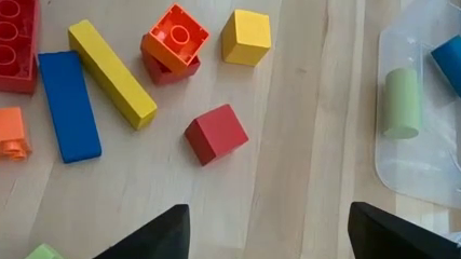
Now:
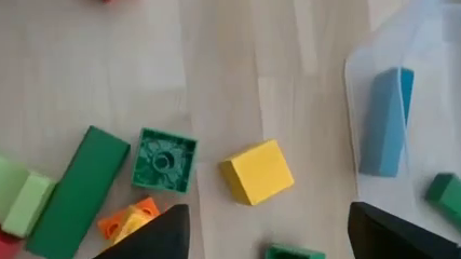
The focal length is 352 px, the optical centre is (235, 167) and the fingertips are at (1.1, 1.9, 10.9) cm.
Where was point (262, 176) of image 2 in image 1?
out of view
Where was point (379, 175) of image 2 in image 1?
out of view
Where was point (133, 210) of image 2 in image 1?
out of view
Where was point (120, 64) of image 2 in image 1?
[198, 218]
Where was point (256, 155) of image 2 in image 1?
out of view
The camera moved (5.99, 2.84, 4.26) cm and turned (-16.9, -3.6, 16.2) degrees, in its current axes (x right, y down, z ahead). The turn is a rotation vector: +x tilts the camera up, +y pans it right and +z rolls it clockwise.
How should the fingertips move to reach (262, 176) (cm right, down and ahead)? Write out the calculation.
Same point in image 1: out of view, so can't triangulate
Estimated depth ≈ 20.3 cm
Right of the camera = (x - centre x) * depth / focal length = (262 - 235) * 20.3 / 352 = 1.6 cm
Down from the camera = (y - centre y) * depth / focal length = (176 - 167) * 20.3 / 352 = 0.5 cm
Offset = (right, down, depth) - fingertips = (1.6, 0.5, 20.3) - (1.1, 1.9, 10.9) = (0.5, -1.4, 9.4) cm
If I closed now, would that point be between the fingertips? no
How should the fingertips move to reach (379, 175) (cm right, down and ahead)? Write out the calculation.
Same point in image 1: out of view, so can't triangulate
Estimated depth ≈ 23.2 cm
Right of the camera = (x - centre x) * depth / focal length = (379 - 235) * 23.2 / 352 = 9.5 cm
Down from the camera = (y - centre y) * depth / focal length = (175 - 167) * 23.2 / 352 = 0.5 cm
Offset = (right, down, depth) - fingertips = (9.5, 0.5, 23.2) - (1.1, 1.9, 10.9) = (8.4, -1.4, 12.3) cm
If I closed now, would that point be between the fingertips? no
